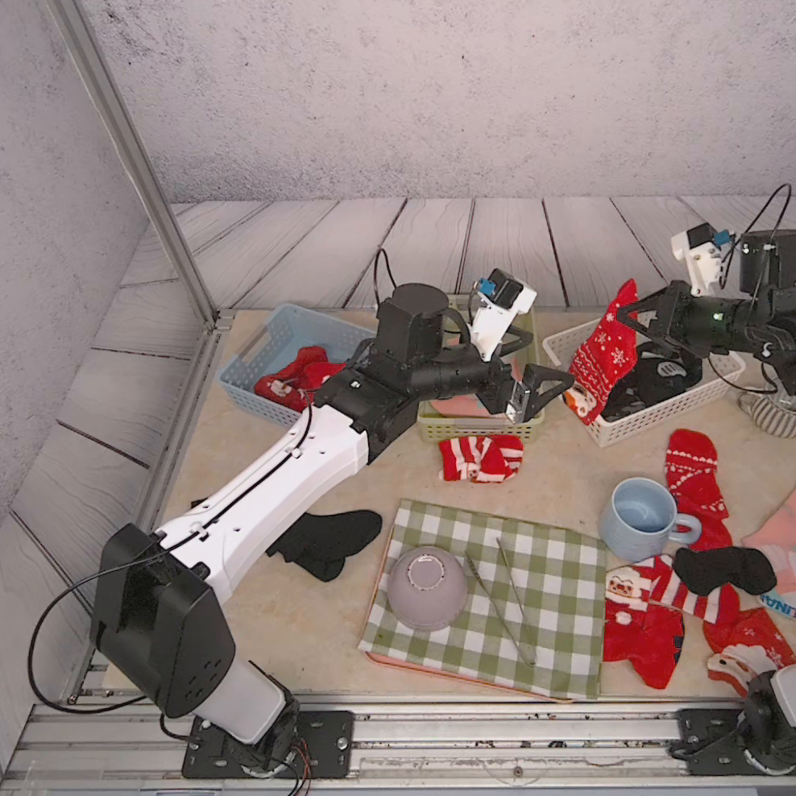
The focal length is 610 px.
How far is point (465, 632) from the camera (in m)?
0.83
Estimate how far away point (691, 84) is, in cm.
93.3
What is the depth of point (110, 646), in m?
0.46
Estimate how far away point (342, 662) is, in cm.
81.6
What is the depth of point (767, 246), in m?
0.57
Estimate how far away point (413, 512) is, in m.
0.93
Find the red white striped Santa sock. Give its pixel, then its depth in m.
(703, 570), 0.876 m
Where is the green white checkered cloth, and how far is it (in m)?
(533, 612), 0.850 m
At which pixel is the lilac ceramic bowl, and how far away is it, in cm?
(428, 584), 81.0 cm
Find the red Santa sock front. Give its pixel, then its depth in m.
(740, 640), 0.806 m
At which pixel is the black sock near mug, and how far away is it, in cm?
(752, 569), 85.8 cm
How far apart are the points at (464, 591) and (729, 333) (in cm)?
49.7
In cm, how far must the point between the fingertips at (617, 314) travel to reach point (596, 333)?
4.6
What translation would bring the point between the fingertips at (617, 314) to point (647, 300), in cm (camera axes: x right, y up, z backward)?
2.5, 1.4, 3.9
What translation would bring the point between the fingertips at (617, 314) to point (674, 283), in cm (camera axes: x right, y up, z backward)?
3.8, 2.8, 9.6
